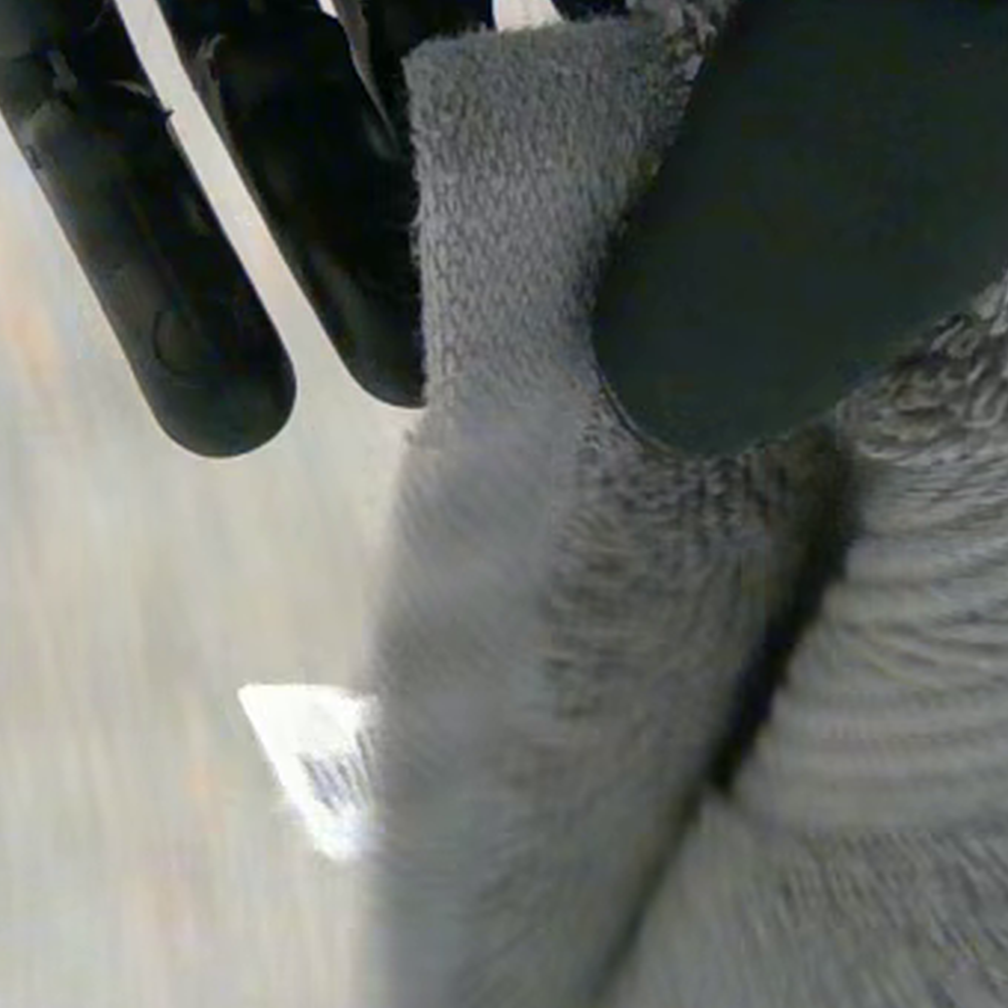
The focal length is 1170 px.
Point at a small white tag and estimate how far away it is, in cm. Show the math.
Location: (309, 730)
Edges: (305, 686), (305, 831)
Span in the image = 831 - 686 = 145 px
Physical span ≈ 6.9 cm
Depth = focal length × physical span / span in the image = 1170 × 6.9 / 145 = 55.7 cm
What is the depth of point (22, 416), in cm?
57.0
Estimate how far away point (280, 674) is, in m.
0.569
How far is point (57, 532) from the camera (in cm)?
56.5
